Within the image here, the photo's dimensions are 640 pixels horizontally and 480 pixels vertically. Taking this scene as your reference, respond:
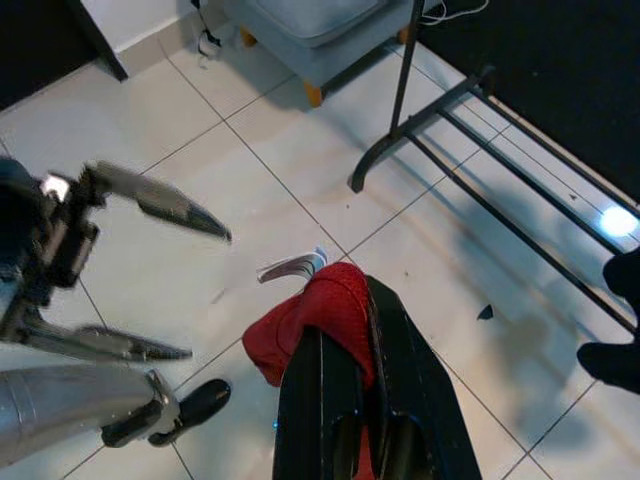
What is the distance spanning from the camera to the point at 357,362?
0.07 metres

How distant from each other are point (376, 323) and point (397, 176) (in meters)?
0.98

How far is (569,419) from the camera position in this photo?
0.79 metres

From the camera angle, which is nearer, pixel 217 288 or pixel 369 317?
pixel 369 317

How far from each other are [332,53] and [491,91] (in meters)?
0.45

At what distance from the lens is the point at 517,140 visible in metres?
1.02

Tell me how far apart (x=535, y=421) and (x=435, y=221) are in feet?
1.52

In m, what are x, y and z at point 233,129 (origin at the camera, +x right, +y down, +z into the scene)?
(-0.240, -0.292, 1.111)

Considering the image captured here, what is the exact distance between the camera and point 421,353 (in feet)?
0.25

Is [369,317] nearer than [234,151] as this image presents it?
Yes

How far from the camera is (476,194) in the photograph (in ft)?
2.88

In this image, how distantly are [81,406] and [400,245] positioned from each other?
27.76 inches

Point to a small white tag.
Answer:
(292,265)

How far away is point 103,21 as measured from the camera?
1061mm

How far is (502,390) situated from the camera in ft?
2.69

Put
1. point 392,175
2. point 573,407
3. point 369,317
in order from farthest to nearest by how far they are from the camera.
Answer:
1. point 392,175
2. point 573,407
3. point 369,317

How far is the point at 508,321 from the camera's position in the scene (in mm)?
870

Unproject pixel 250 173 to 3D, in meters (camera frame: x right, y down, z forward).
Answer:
(-0.183, -0.161, 1.052)
